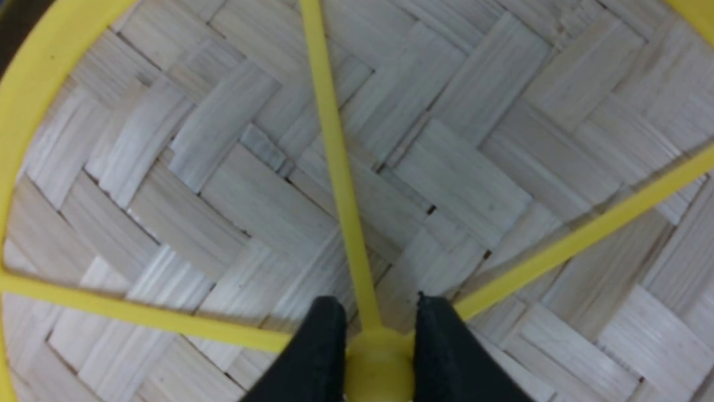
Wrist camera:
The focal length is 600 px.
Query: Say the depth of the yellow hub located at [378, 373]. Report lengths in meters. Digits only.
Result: 0.111
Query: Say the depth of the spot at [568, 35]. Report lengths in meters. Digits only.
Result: 0.132
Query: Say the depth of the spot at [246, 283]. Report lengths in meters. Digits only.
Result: 0.135
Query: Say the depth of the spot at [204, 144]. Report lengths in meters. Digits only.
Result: 0.133
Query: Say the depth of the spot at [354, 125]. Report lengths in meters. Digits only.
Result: 0.136
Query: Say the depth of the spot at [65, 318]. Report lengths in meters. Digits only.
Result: 0.141
